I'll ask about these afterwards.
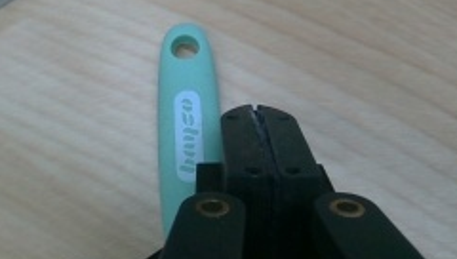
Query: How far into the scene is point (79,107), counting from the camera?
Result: About 11.7 cm.
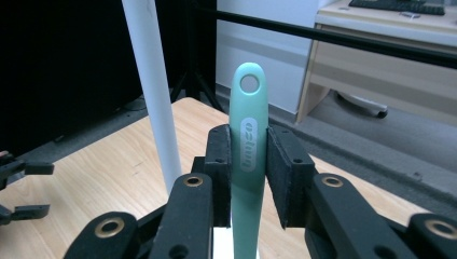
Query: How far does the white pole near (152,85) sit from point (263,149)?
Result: About 10.1 cm.
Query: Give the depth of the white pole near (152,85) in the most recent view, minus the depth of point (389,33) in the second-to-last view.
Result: 4.3 cm.
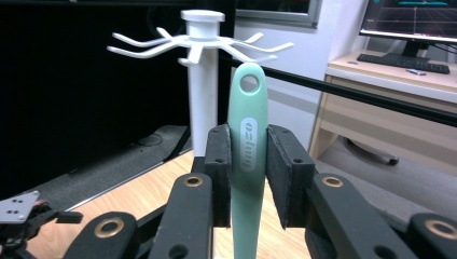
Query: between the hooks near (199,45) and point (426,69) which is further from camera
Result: Point (426,69).
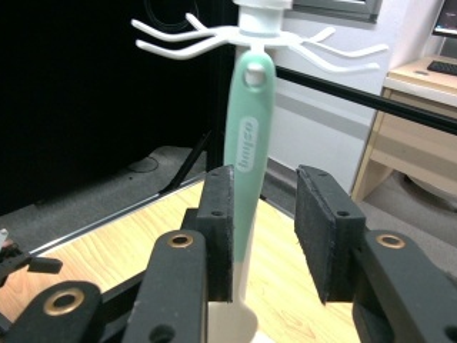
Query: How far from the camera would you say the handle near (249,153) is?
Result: About 12.7 cm.
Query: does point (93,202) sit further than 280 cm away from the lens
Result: No.
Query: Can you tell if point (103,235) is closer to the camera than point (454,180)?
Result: Yes.
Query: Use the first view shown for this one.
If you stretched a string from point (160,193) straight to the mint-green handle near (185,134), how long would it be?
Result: About 2.1 cm.
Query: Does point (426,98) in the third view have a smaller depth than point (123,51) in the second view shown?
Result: Yes.
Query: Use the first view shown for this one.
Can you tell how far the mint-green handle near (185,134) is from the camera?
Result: About 9.5 cm.
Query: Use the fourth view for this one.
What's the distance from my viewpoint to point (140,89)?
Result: About 156.9 cm.
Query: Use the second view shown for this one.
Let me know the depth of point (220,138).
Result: About 9.3 cm.
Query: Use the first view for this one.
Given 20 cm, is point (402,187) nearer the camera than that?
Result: Yes.
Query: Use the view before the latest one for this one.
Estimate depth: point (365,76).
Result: About 118.9 cm.
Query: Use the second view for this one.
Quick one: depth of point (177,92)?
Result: About 164.1 cm.
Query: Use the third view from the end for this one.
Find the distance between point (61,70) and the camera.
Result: About 124.4 cm.
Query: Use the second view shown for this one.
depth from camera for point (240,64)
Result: About 169.9 cm.
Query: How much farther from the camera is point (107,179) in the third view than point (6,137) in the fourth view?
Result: 25.8 cm.
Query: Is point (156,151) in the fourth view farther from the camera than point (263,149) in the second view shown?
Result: Yes.
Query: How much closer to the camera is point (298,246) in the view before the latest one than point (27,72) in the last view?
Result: 70.4 cm.
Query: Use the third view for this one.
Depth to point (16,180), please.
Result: About 120.6 cm.
